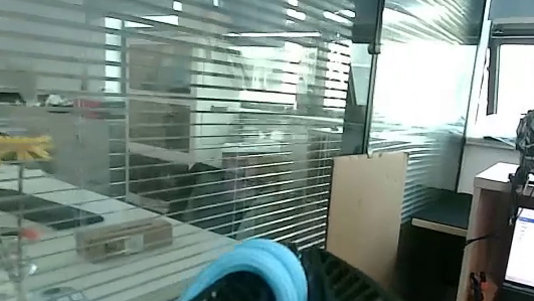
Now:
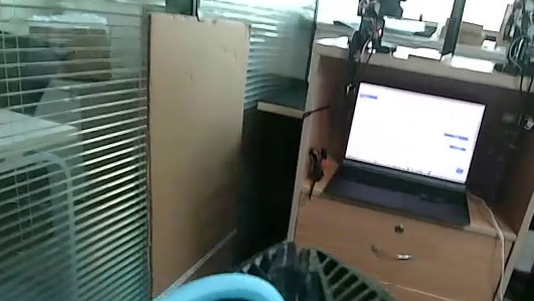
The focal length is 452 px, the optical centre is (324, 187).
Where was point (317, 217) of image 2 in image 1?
out of view
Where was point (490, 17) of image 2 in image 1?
out of view
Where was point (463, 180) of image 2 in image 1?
out of view
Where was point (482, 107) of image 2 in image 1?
out of view
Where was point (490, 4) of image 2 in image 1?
out of view
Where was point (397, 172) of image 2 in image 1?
out of view
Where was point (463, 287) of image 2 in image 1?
out of view
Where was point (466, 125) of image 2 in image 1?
out of view
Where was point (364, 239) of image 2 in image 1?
out of view
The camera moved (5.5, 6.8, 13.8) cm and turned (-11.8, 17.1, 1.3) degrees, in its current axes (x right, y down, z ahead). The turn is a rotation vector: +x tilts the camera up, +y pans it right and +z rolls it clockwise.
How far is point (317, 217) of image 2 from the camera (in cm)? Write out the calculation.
In image 1: out of view, so can't triangulate
Estimated depth ≈ 130.7 cm
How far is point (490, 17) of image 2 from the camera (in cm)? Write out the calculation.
In image 1: out of view, so can't triangulate
Estimated depth ≈ 205.4 cm
